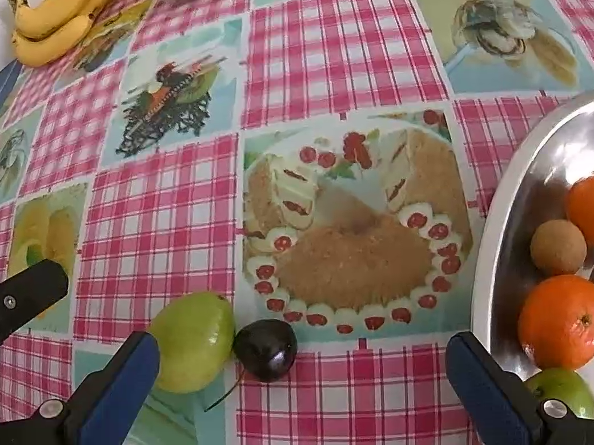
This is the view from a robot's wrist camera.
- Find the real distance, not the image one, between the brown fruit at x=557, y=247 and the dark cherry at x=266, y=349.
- About 132 mm
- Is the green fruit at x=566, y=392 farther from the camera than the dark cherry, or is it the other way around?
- The dark cherry
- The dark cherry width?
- About 27 mm
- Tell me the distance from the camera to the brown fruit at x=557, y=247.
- About 118 mm
